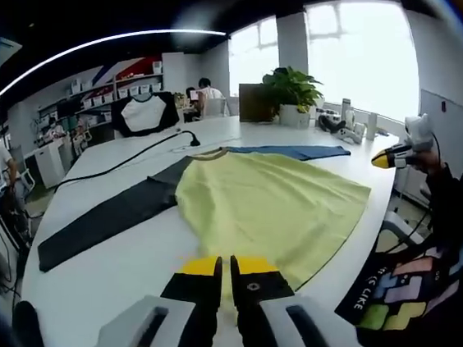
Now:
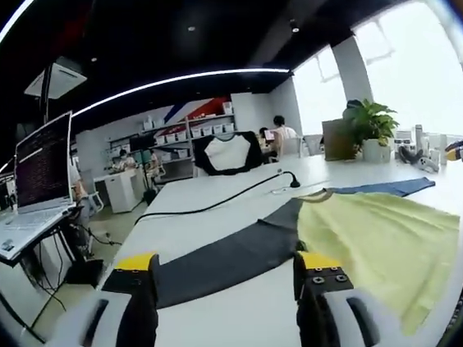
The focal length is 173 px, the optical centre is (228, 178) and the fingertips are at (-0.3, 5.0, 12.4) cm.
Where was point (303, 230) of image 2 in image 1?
[181, 185]
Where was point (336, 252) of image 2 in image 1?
[202, 206]
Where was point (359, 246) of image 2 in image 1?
[229, 202]
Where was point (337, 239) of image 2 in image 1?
[209, 193]
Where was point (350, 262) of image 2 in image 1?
[212, 217]
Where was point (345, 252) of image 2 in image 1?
[211, 206]
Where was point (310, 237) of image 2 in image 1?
[185, 192]
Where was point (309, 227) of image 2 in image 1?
[188, 183]
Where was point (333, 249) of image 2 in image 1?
[200, 203]
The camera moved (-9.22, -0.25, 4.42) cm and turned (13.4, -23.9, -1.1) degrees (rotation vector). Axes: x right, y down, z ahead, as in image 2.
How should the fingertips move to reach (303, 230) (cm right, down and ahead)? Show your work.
In image 1: (181, 185)
Lens distortion: too large to triangulate
Estimated depth: about 29.2 cm
Right of the camera: about 14.0 cm
Down from the camera: about 9.7 cm
Offset = (right, down, depth) - fingertips = (14.0, 9.7, 29.2) - (-0.3, 5.0, 12.4) = (14.3, 4.7, 16.8) cm
Between the fingers? no
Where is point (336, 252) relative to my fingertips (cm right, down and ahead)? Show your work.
In image 1: (202, 206)
Lens distortion: too large to triangulate
Estimated depth: about 20.5 cm
Right of the camera: about 16.2 cm
Down from the camera: about 11.1 cm
Offset = (right, down, depth) - fingertips = (16.2, 11.1, 20.5) - (-0.3, 5.0, 12.4) = (16.5, 6.1, 8.1) cm
Between the fingers? no
